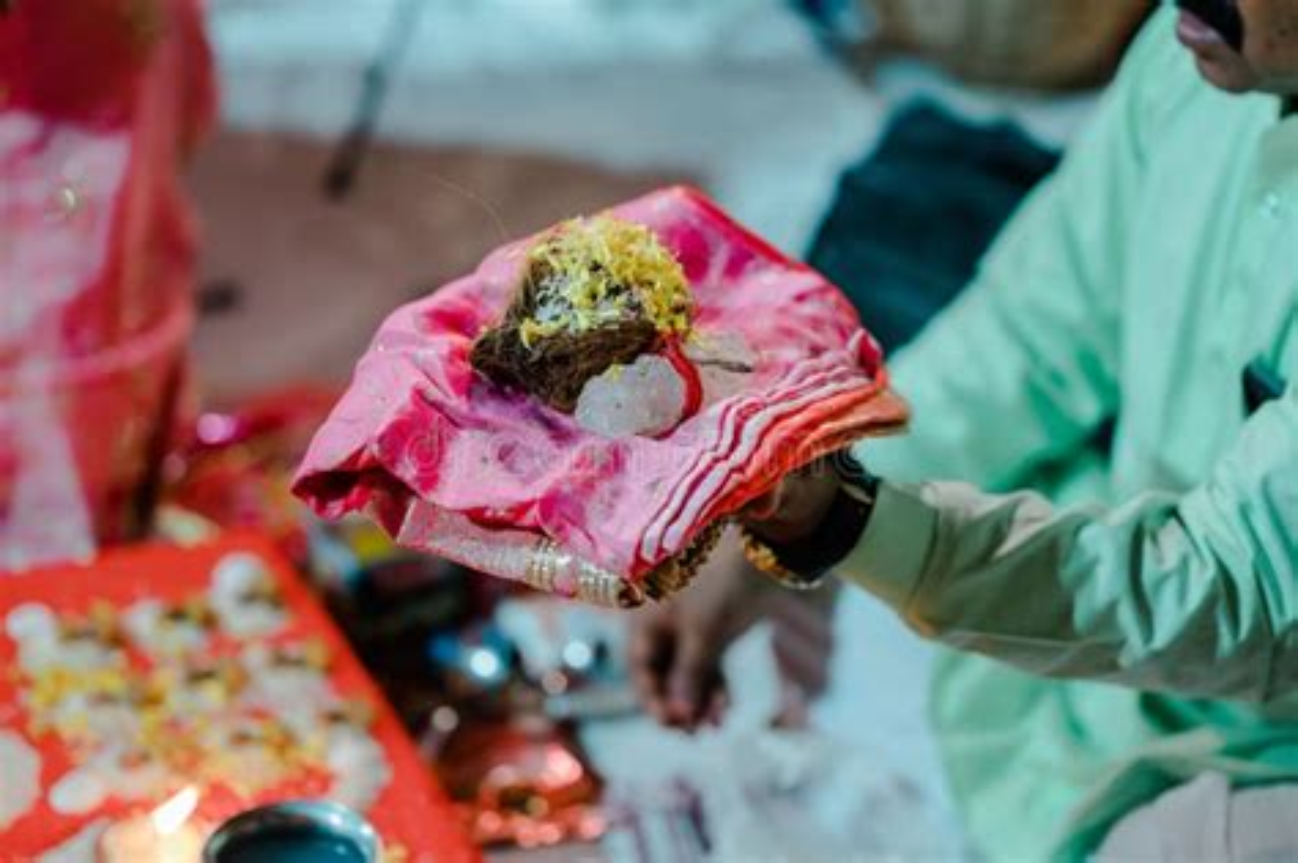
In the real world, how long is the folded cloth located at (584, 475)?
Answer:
0.29 m
